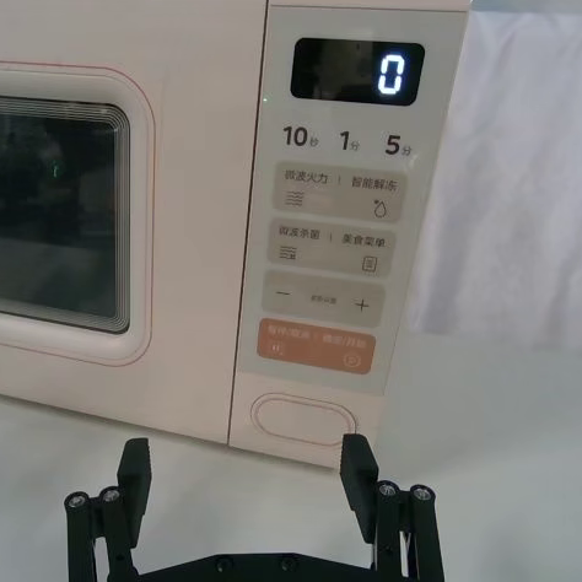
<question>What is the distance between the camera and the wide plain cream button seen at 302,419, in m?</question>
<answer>around 0.262 m</answer>
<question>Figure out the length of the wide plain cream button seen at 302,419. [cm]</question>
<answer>around 5.6 cm</answer>
